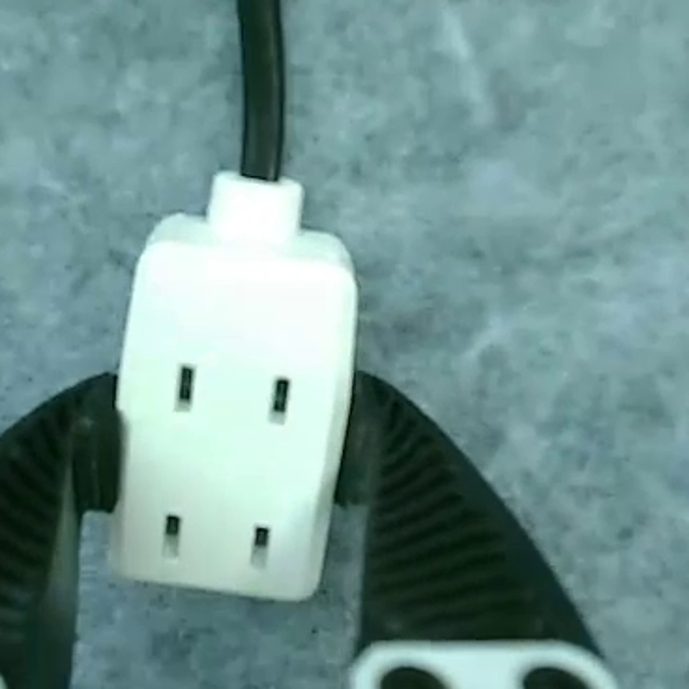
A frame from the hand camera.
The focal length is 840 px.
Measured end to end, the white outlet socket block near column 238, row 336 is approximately 2.2 inches.
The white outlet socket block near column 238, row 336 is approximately 1.2 inches in width.
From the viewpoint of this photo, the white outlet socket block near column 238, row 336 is 4.2 inches away.
